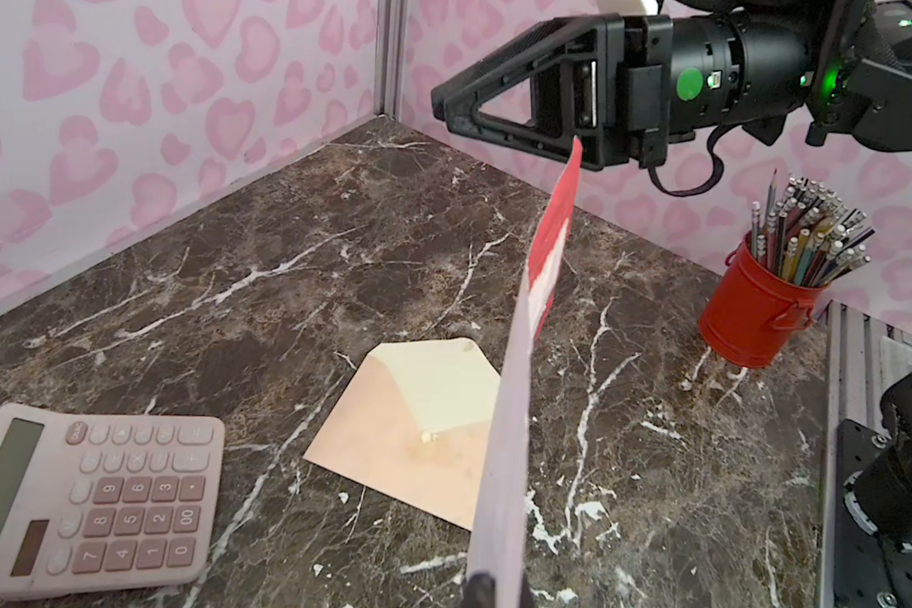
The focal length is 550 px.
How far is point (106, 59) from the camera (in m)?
0.522
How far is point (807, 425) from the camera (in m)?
0.576
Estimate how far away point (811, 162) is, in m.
0.689
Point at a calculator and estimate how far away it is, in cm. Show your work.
Pixel: (82, 498)
Edge pixels: (66, 593), (78, 415)
Size in pixels = sqrt((78 - 66)^2 + (593 - 415)^2) = 178 px
Actual size ≈ 11.8 cm
Distance = focal length * actual size / size in pixels = 550 * 11.8 / 178 = 36.5 cm
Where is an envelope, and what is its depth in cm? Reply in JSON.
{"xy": [401, 436], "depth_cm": 47.3}
